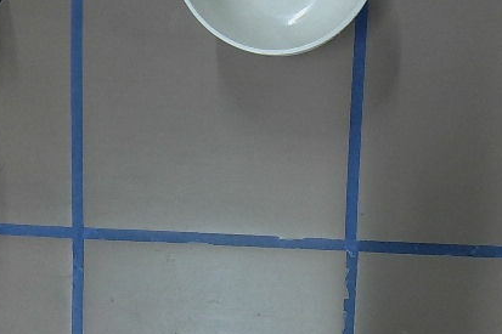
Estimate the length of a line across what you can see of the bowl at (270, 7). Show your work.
Physical size ≈ 13.0 cm
Edges: (189, 7), (361, 7)
Apparent size = 361 - 189 = 172 px
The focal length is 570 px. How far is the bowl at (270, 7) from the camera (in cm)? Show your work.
Depth = focal length · physical size / apparent size = 570 · 13.0 / 172 = 43.1 cm
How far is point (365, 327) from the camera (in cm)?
49.6
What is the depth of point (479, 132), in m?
0.47
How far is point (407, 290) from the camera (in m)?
0.49
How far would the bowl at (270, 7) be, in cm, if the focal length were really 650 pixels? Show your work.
Depth = focal length · physical size / apparent size = 650 · 13.0 / 172 = 49.1 cm
